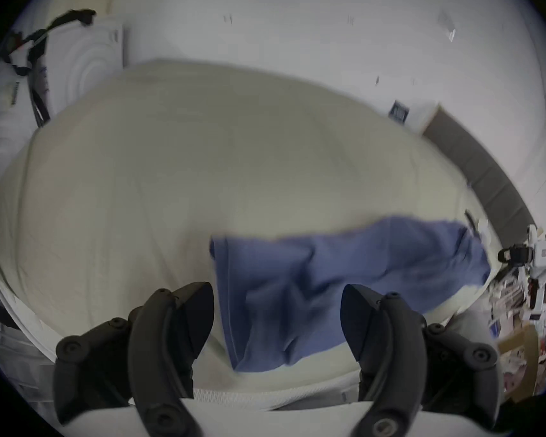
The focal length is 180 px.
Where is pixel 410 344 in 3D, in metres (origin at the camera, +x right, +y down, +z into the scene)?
(0.042, 0.040, 0.036)

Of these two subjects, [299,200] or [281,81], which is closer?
[299,200]

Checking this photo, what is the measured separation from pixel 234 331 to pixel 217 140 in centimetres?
27.9

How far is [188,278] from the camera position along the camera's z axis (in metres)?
0.162

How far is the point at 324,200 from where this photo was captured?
268mm

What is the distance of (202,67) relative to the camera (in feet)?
1.844

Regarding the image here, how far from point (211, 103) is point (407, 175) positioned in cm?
57.1

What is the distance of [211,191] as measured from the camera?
0.735 feet

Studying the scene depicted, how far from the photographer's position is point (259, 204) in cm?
23.3

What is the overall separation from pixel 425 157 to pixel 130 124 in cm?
112.8

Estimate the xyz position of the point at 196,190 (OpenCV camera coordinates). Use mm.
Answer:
(-99, -35, 219)

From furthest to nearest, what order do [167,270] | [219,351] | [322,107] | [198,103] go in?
[322,107]
[198,103]
[167,270]
[219,351]

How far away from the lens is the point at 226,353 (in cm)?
13.4

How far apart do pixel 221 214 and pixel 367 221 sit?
223 mm

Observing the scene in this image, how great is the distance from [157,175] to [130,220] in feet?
0.249

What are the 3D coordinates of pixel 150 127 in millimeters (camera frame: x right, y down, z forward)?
(-233, -167, 261)

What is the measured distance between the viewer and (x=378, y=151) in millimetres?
454

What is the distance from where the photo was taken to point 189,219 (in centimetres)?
19.6

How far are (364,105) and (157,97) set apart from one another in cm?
109.3

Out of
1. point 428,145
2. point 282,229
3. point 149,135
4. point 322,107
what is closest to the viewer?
point 282,229

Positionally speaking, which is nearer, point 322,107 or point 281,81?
point 322,107

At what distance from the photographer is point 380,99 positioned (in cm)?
92.8

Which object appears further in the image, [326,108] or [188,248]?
[326,108]
